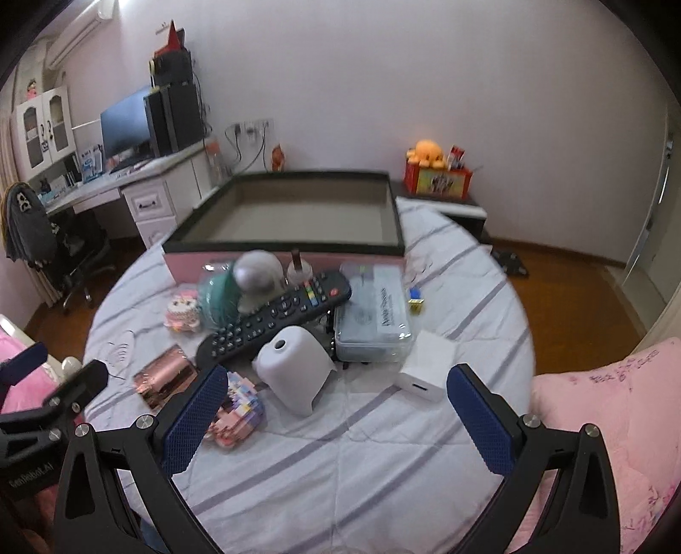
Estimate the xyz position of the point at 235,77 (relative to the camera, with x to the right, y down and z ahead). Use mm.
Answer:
(-548, -1170, 993)

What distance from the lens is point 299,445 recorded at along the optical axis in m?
0.164

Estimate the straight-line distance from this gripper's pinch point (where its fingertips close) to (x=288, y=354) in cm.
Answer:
5.1

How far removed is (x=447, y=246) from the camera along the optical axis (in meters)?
0.339

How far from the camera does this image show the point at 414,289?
0.264m

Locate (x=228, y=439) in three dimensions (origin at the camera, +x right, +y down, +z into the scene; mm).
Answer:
(-76, 104, 154)

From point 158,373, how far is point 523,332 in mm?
347

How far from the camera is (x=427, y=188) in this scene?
121.4 cm

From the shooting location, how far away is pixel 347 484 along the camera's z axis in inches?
5.56

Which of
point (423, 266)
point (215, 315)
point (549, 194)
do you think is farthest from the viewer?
point (549, 194)

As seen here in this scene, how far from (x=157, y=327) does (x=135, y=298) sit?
83 millimetres

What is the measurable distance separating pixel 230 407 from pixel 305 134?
144.4cm

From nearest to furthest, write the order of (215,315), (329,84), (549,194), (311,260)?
(215,315) → (311,260) → (329,84) → (549,194)

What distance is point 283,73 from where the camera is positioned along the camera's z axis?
99.7 centimetres

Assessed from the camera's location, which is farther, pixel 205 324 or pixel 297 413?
pixel 205 324

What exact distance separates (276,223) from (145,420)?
0.361 m

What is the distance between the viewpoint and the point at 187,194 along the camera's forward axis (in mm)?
1107

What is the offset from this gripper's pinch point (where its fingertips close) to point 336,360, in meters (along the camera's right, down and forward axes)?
(0.000, 0.022, 0.090)

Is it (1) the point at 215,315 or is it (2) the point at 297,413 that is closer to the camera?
(2) the point at 297,413

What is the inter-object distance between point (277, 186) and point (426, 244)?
0.282m

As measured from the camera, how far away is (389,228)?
342mm

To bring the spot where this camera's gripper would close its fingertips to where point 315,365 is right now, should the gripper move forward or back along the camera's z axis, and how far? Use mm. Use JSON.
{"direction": "forward", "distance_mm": 53}

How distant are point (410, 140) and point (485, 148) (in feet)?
1.547

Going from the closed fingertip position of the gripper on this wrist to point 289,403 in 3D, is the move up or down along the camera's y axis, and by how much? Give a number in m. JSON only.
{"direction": "down", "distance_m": 0.044}

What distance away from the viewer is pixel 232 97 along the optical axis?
3.538 feet

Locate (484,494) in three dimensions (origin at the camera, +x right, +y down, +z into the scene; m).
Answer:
(0.107, 0.146, 0.124)

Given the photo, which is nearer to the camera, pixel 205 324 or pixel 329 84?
pixel 205 324
